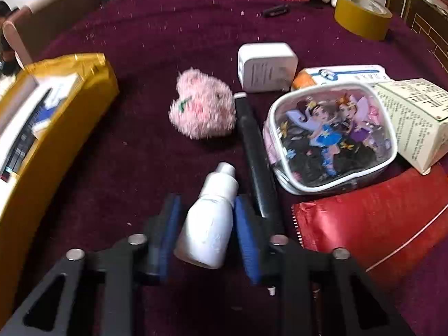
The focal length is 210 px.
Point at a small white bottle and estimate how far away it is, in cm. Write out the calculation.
Pixel: (210, 221)
Edge pixels: (190, 208), (233, 220)
Size in the image = √((233 − 190)² + (220 − 208)²) = 45 px
True size ≈ 2.3 cm
Depth = focal length × true size / size in the image = 210 × 2.3 / 45 = 10.7 cm
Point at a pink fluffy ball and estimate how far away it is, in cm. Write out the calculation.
Pixel: (202, 112)
Edge pixels: (176, 99), (235, 113)
Size in the image = √((235 − 176)² + (113 − 99)²) = 61 px
True size ≈ 4.5 cm
Depth = focal length × true size / size in the image = 210 × 4.5 / 61 = 15.5 cm
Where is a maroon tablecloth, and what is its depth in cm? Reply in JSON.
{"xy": [154, 31], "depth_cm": 29.9}
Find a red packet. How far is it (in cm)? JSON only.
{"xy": [380, 216], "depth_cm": 8.8}
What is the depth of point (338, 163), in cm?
11.0
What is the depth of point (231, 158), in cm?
15.1
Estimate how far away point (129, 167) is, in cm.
15.8
